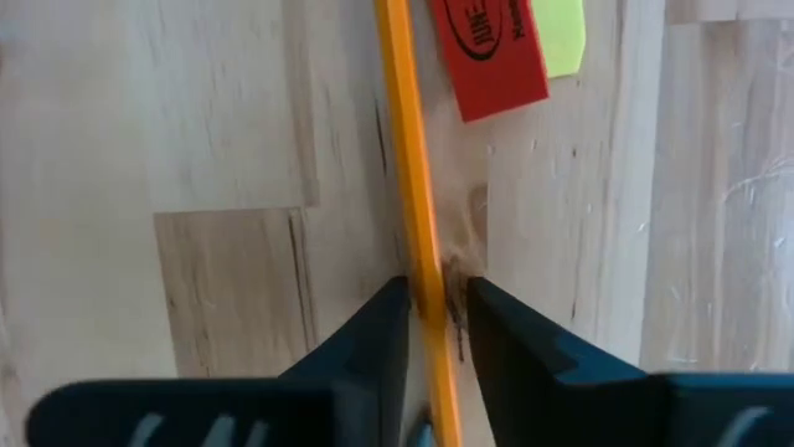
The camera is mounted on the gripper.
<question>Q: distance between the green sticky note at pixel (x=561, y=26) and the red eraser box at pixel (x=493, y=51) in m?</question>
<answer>0.019 metres</answer>
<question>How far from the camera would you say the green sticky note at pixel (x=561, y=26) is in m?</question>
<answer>0.092 metres</answer>
